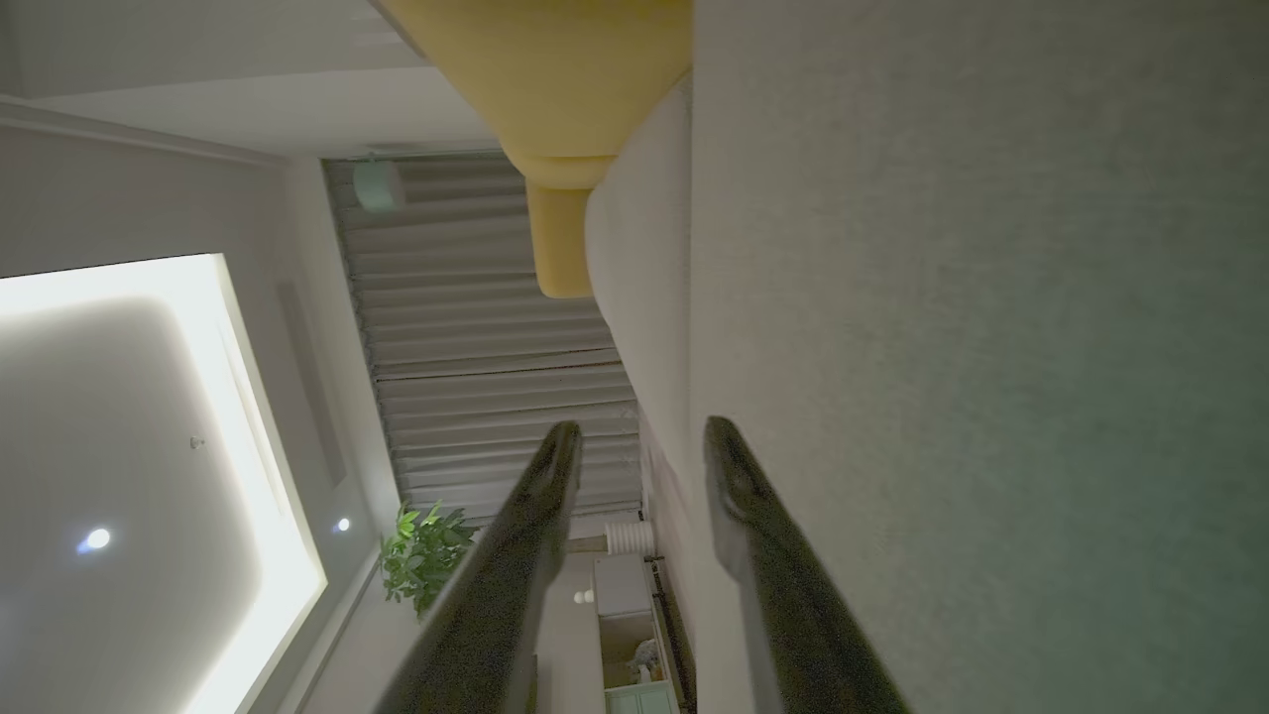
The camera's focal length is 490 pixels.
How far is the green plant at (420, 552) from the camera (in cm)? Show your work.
Physical size ≈ 61.8 cm
Edges: (394, 598), (442, 516)
Apparent size = √((442 - 394)² + (598 - 516)²) = 95 px
Distance = focal length × physical size / apparent size = 490 × 61.8 / 95 = 318.8 cm
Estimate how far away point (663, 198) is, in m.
0.605
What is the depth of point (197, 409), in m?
2.484
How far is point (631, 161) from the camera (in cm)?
84.2
